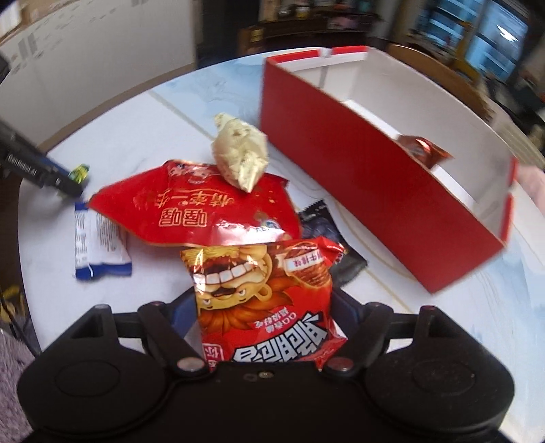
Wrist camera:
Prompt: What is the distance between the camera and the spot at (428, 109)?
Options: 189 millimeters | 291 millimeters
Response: 291 millimeters

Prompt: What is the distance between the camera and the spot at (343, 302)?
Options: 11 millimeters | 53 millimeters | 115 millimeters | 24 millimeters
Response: 115 millimeters

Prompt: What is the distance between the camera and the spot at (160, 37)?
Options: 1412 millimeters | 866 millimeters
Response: 1412 millimeters

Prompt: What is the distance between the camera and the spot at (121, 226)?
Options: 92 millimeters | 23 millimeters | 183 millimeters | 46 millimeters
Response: 183 millimeters

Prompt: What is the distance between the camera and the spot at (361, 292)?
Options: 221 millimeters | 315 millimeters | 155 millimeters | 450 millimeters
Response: 221 millimeters

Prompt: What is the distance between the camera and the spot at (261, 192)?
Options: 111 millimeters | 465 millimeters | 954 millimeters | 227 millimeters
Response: 227 millimeters

